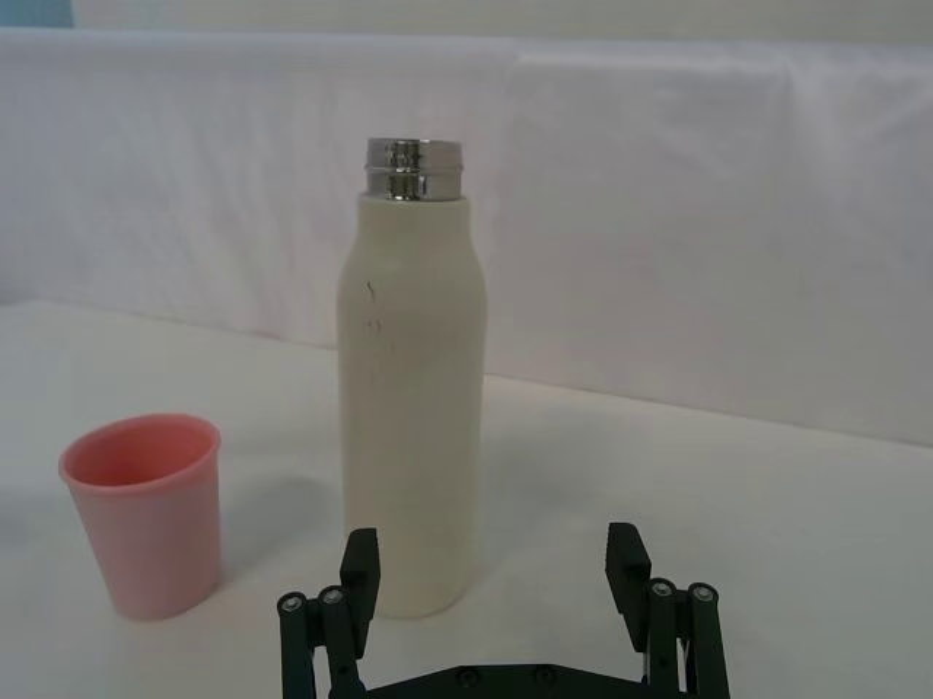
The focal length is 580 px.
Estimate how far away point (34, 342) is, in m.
0.597
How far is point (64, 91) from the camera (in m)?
0.576
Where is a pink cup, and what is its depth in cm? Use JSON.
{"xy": [143, 510], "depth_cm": 25.0}
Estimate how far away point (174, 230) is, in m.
0.606
